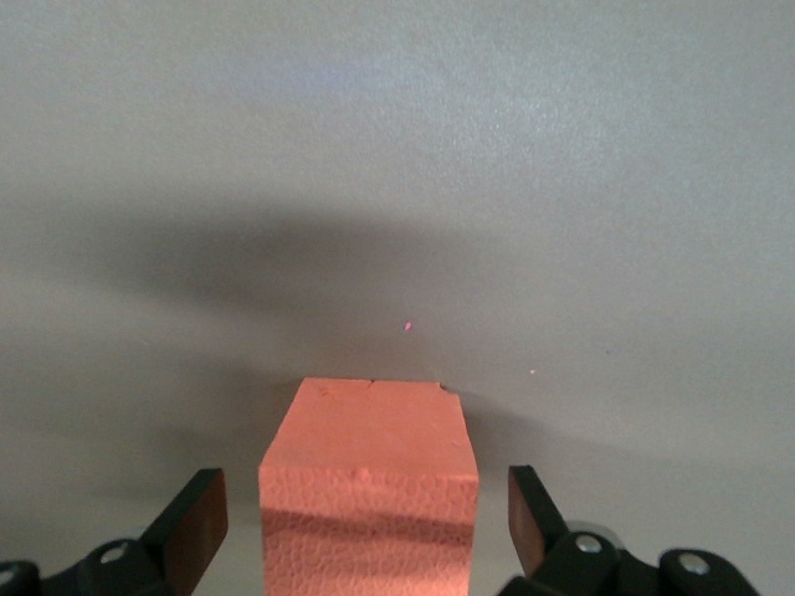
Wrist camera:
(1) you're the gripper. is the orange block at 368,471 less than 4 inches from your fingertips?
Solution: Yes
